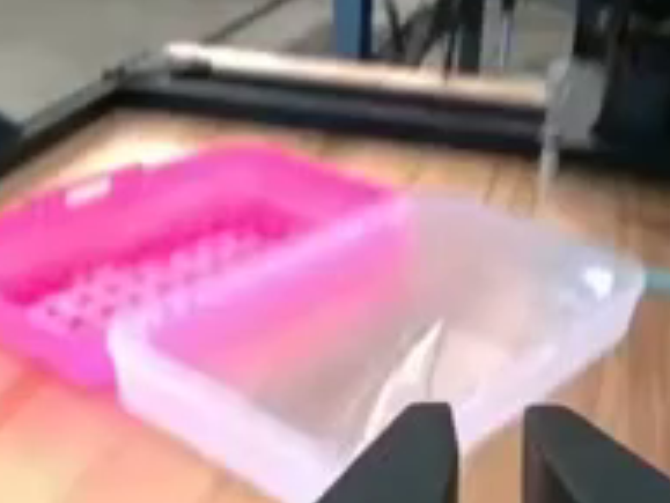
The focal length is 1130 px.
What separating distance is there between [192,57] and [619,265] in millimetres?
457

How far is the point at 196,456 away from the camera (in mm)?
426

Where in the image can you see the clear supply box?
(394,331)

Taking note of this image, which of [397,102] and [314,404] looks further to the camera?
[397,102]

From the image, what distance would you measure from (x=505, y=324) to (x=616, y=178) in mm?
233

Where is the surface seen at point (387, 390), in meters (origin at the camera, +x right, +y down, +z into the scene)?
(0.022, 0.058, 0.467)

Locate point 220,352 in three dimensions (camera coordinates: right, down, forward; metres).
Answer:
(-0.049, 0.044, 0.498)

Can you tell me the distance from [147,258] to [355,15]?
132.3cm

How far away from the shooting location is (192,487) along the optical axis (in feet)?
1.335

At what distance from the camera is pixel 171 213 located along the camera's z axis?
24.51 inches

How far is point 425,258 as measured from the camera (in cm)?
58.7

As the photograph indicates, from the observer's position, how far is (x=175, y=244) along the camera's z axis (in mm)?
602

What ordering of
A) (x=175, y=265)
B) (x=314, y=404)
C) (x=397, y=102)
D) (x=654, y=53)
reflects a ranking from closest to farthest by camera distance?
(x=314, y=404) → (x=175, y=265) → (x=654, y=53) → (x=397, y=102)

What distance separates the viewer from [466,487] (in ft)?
1.336

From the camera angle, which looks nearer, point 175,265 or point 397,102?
point 175,265

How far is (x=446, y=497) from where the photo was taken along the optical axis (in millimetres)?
85

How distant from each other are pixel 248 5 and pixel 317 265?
4003 mm

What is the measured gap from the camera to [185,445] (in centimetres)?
43.3
